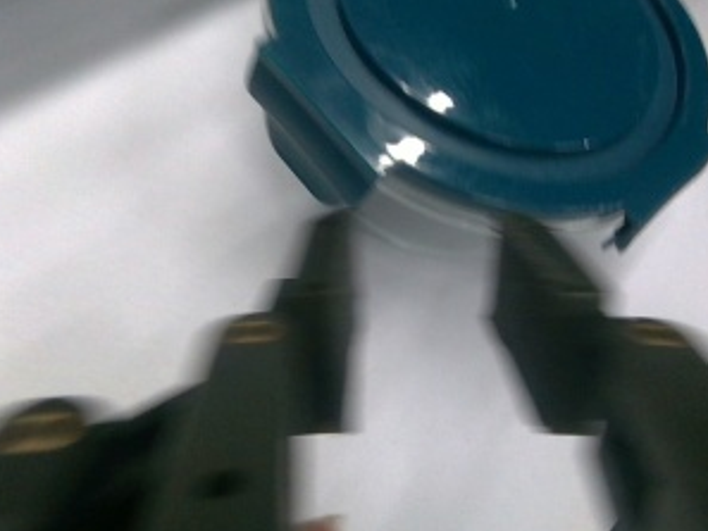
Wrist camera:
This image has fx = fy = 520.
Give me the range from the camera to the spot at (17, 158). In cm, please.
18.5

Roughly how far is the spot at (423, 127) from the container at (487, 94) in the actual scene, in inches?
0.9

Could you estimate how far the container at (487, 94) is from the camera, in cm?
14.0

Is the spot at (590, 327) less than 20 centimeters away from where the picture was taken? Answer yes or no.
Yes

